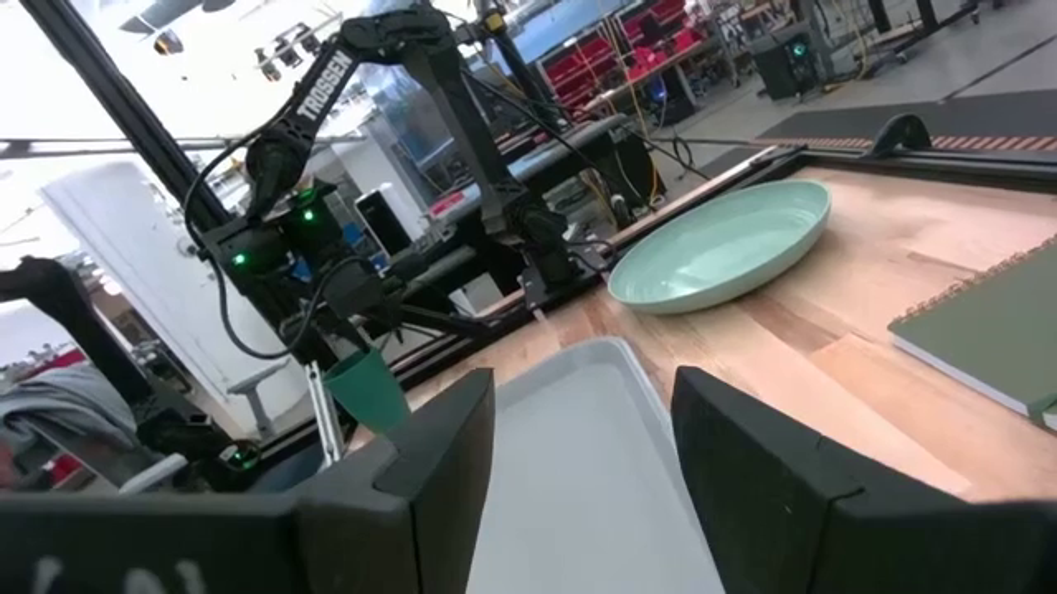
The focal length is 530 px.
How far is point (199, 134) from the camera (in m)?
3.953
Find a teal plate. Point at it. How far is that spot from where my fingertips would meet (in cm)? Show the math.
Where the fingertips would meet: at (585, 389), depth ≈ 10.9 cm
Teal plate: at (735, 241), depth ≈ 64.0 cm
Ahead = object depth - fingertip depth = 64.0 - 10.9 = 53.1 cm
Right of the fingertips ≈ 23.4 cm
Down from the fingertips ≈ -8.8 cm
Total distance = sqrt(ahead^2 + right^2 + down^2) = sqrt(53.1^2 + 23.4^2 + (-8.8)^2) = 58.7 cm
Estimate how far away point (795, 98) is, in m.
4.541
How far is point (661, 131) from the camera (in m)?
4.816
